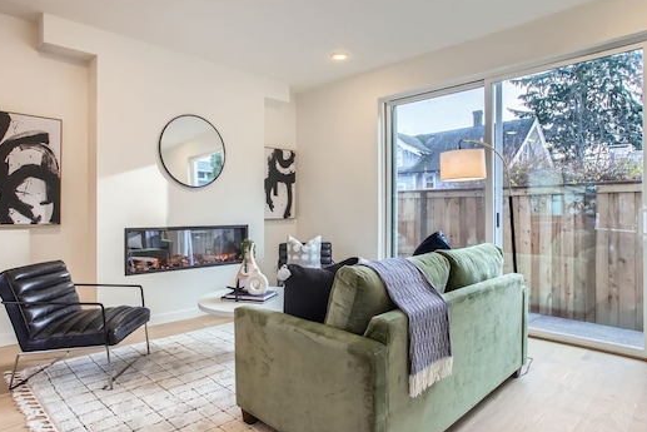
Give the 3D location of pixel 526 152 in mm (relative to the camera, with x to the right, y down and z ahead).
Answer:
(1827, -576, 3714)

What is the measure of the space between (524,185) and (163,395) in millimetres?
3398

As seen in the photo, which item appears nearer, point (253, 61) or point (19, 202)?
point (19, 202)

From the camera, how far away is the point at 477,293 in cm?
216

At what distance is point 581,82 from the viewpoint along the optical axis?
3.42 meters

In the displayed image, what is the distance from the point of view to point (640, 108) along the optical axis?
313cm

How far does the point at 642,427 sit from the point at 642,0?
2.86 m

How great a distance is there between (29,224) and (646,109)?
16.2ft

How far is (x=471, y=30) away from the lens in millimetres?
3645

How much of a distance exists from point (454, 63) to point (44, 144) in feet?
12.6

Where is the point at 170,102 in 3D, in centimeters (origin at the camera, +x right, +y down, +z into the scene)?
(-155, -115, 397)

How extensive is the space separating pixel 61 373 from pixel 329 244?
3000 mm

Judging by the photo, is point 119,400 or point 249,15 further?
point 249,15

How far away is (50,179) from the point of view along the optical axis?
3.36m

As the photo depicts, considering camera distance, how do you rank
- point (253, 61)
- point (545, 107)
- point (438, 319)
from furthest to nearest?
point (253, 61) > point (545, 107) > point (438, 319)

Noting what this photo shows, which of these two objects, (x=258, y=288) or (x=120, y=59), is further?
(x=120, y=59)

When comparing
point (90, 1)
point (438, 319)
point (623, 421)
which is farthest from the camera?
point (90, 1)

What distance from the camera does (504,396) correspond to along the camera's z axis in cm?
244

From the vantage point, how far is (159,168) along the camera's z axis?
390 centimetres

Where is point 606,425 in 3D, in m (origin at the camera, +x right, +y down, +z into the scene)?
(1.46, 1.09, 2.14)

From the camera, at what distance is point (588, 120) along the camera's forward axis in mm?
3382

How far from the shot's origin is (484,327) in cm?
222

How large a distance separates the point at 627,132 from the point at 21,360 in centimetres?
491
